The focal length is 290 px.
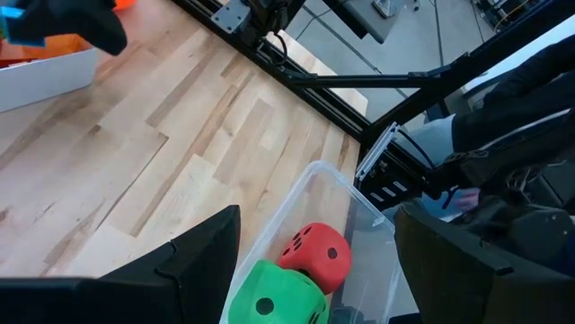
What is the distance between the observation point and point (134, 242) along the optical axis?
367 mm

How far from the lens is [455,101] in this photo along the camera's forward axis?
2.008 meters

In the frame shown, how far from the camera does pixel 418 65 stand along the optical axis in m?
3.329

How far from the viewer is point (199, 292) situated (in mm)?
70

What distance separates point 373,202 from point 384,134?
283mm

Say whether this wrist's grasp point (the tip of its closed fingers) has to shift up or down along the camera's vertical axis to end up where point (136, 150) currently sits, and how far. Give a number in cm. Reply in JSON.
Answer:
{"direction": "up", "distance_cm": 3.9}

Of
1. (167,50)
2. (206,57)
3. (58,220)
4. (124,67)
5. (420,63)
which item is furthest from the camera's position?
(420,63)

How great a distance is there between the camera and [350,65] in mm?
2478

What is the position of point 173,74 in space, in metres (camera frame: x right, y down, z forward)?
(-0.204, -0.159, 0.510)

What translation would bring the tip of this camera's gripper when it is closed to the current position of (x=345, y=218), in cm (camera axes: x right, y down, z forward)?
(9.9, 8.6, 46.6)

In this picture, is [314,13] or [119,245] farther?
[314,13]

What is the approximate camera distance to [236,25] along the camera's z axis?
0.609m

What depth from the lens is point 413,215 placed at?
9.2cm

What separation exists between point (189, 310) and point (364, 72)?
8.900 feet

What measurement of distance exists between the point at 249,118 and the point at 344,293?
0.353m

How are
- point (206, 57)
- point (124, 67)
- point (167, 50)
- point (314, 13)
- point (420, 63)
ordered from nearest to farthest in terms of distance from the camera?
point (124, 67), point (167, 50), point (206, 57), point (314, 13), point (420, 63)

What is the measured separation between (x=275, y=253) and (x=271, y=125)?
0.251 m

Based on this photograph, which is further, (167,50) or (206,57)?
(206,57)

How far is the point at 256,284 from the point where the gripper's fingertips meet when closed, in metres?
0.208

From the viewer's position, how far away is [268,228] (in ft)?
1.042

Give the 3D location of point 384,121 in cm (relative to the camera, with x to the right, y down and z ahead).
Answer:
(21.6, -9.9, 67.0)

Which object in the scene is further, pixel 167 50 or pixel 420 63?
pixel 420 63

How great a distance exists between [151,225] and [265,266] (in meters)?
0.184

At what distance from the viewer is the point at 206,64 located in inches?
22.12

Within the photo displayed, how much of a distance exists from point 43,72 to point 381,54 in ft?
9.827

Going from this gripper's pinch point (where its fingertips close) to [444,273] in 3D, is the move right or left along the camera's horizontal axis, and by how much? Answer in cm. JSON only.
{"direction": "right", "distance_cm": 3.0}

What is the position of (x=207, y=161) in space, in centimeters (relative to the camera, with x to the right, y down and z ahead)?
(-13.5, -0.5, 47.3)
